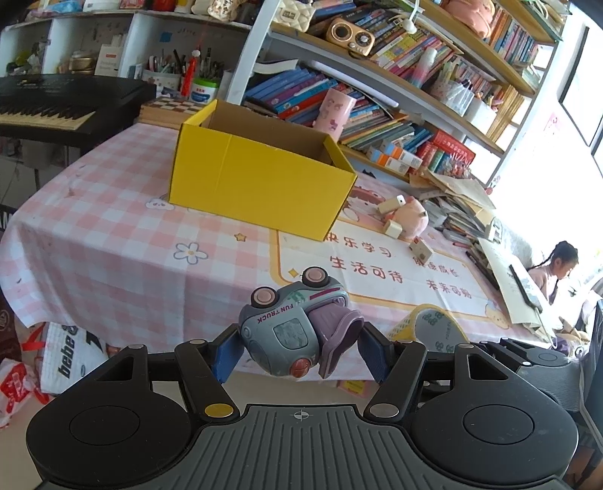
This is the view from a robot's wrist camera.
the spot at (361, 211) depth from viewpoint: 58.8cm.
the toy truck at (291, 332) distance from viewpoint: 11.9cm.
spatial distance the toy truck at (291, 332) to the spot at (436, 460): 8.4cm.
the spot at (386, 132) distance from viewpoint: 83.6cm.
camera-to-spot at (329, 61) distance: 72.8cm.
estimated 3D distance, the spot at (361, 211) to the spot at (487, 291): 35.9cm.
